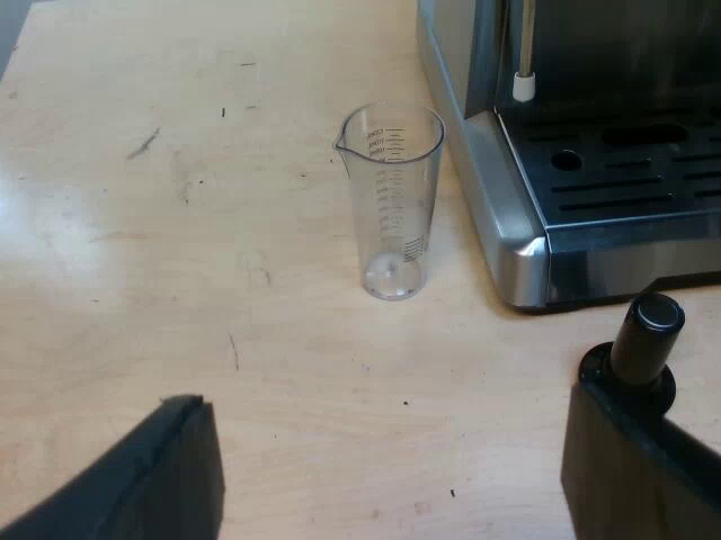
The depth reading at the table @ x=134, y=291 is 42.8cm.
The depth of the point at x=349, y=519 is 33.3cm.
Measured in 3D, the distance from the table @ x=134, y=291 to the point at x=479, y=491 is 24.0cm.
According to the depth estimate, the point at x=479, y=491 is 34.1cm from the camera.
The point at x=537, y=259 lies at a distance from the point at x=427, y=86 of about 25.0cm.
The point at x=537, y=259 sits 37.2cm from the camera.
